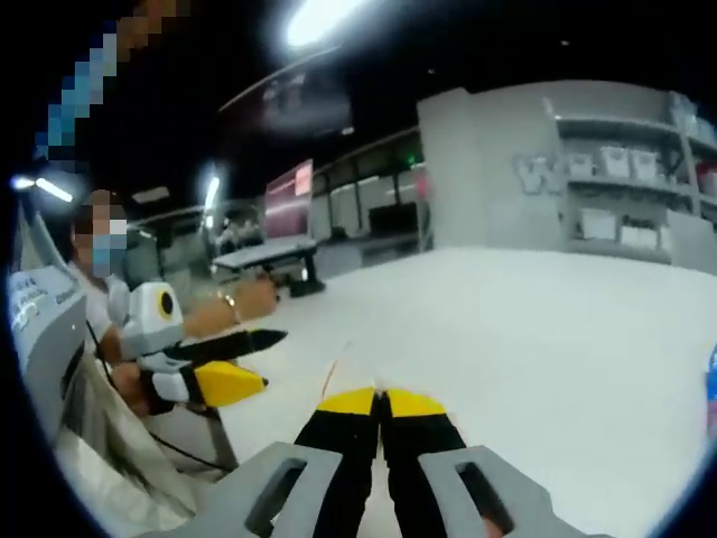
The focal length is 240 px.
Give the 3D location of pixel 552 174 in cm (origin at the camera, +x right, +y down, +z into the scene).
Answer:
(210.8, -122.0, 199.9)

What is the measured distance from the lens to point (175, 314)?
7.01 inches

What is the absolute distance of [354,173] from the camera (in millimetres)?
4055

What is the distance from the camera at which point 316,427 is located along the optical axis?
67mm

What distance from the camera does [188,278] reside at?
2.947 m

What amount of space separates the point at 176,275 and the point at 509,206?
15.824ft

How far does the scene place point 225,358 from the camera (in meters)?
0.218

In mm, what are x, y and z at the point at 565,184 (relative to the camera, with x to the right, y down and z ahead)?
(1762, -861, 1521)

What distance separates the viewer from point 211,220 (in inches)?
146.07

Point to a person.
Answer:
(94, 263)

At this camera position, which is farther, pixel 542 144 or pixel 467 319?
pixel 542 144

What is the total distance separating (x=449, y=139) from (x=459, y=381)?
10.346ft

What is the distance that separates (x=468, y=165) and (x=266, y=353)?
2.997 meters

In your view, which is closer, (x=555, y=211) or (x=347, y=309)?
(x=347, y=309)

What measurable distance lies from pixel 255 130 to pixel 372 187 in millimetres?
3469

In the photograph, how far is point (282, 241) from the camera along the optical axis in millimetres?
761

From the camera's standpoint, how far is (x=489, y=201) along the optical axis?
260.2 cm

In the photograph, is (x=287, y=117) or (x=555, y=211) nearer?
(x=287, y=117)
